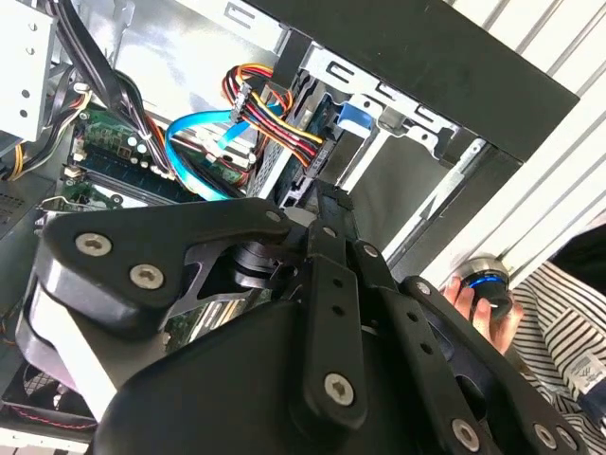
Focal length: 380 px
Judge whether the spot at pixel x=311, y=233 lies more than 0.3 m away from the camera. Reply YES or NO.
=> NO
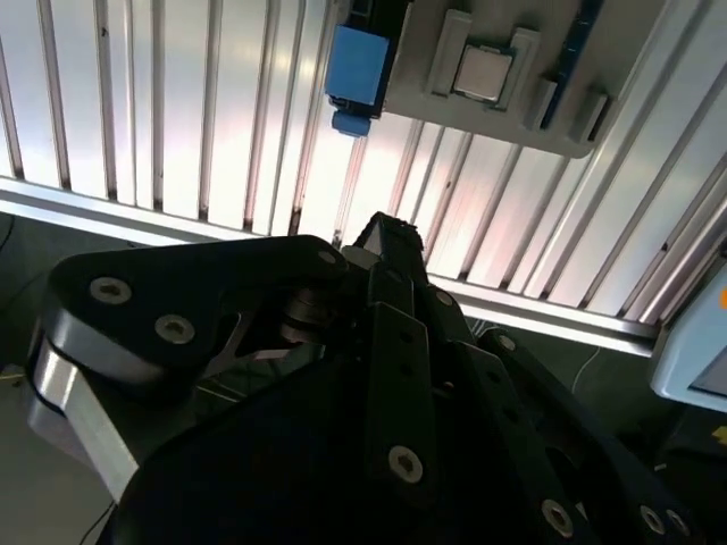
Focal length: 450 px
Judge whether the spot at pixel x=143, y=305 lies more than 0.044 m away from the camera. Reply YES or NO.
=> YES
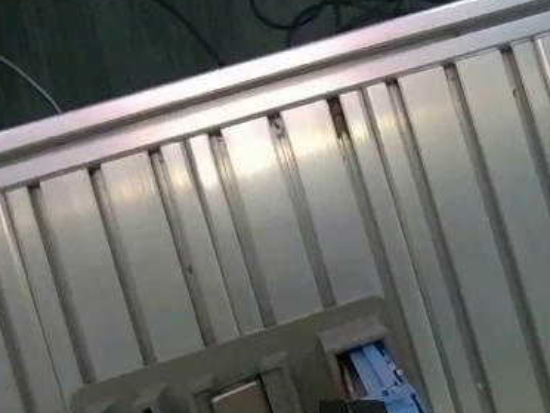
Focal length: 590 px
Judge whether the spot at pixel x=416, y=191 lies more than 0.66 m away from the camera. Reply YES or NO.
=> NO
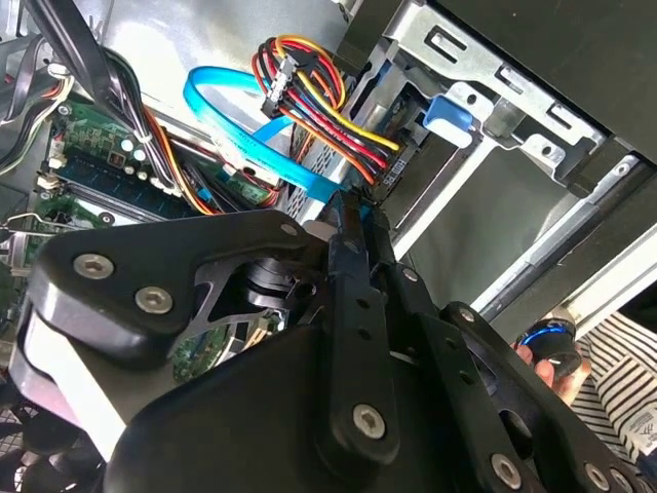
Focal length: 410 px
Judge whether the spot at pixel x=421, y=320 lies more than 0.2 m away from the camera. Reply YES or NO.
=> NO
